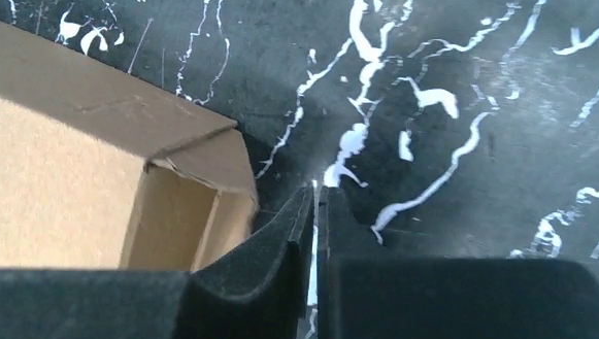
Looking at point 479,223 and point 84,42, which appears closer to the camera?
point 479,223

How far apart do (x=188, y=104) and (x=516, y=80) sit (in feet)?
0.400

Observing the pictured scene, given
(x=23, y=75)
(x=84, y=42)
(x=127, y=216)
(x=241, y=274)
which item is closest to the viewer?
(x=241, y=274)

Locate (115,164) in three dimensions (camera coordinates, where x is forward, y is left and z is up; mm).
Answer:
(126, 50, 2)

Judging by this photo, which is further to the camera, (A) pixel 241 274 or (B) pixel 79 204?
(B) pixel 79 204

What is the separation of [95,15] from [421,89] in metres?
0.135

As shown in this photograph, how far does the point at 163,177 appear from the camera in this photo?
130 millimetres

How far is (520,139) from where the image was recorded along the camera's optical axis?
0.150m

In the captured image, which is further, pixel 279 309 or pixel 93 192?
pixel 93 192

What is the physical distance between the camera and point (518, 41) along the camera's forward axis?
0.467ft

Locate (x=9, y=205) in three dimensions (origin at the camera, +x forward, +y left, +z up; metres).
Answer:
(0.138, 0.084, -0.010)

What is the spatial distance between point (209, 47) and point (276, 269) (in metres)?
0.118

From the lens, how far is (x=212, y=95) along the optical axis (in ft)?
0.590

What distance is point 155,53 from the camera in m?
0.183

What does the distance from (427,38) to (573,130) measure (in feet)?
0.194

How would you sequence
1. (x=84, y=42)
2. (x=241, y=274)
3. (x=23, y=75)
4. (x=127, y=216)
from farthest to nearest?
(x=84, y=42), (x=23, y=75), (x=127, y=216), (x=241, y=274)

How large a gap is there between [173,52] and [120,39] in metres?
0.024

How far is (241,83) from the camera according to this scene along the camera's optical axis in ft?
0.575

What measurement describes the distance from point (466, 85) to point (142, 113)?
0.111 metres

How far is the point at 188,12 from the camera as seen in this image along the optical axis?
6.86 inches

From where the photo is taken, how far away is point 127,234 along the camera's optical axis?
0.129 metres

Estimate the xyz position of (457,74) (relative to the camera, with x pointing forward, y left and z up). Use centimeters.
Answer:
(15.1, -5.5, 3.3)

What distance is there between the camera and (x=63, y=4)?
18.9cm
